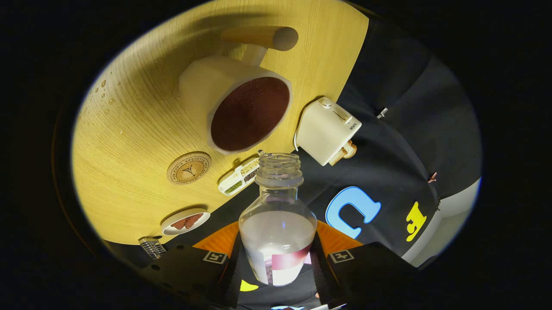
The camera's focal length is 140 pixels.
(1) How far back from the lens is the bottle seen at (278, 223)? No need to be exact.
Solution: Approximately 0.08 m.
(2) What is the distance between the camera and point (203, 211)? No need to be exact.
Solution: I'd estimate 0.34 m.
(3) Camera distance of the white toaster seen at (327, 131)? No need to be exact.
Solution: Around 0.36 m.
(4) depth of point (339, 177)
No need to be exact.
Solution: Depth: 0.68 m.
